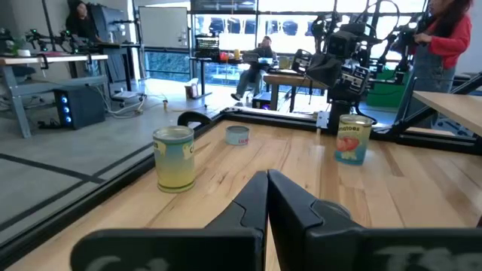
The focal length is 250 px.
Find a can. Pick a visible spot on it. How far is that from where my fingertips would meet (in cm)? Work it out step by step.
Where the fingertips would meet: pixel (266, 180), depth ≈ 11.0 cm
Can: pixel (173, 136), depth ≈ 39.7 cm
Forward = object depth - fingertip depth = 39.7 - 11.0 = 28.7 cm
Right of the fingertips ≈ -12.4 cm
Down from the fingertips ≈ -2.2 cm
Total distance = sqrt(forward^2 + right^2 + down^2) = sqrt(28.7^2 + (-12.4)^2 + (-2.2)^2) = 31.3 cm
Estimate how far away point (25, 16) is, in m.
3.34
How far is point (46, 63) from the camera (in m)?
2.64
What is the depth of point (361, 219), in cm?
37.0
